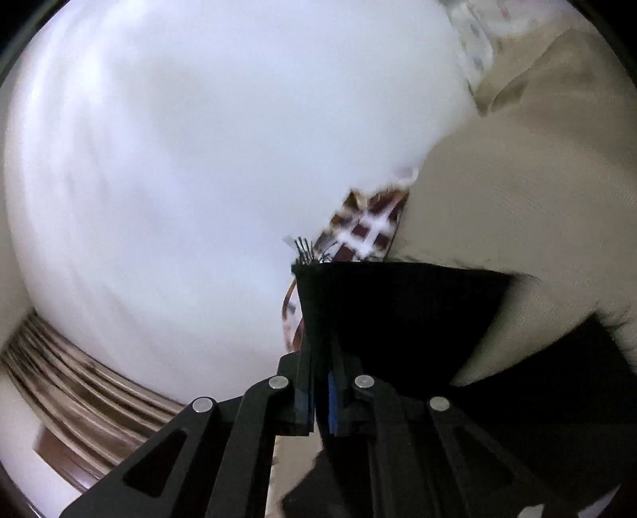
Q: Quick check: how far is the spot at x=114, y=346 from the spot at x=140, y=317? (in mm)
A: About 441 mm
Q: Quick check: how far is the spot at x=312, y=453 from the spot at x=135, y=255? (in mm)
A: About 822 mm
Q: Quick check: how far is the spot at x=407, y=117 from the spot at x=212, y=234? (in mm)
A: About 586 mm
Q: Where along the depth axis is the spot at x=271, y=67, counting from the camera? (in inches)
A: About 16 in
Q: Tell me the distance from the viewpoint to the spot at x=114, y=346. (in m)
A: About 0.95 m
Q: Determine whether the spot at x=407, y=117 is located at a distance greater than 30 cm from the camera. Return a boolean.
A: True
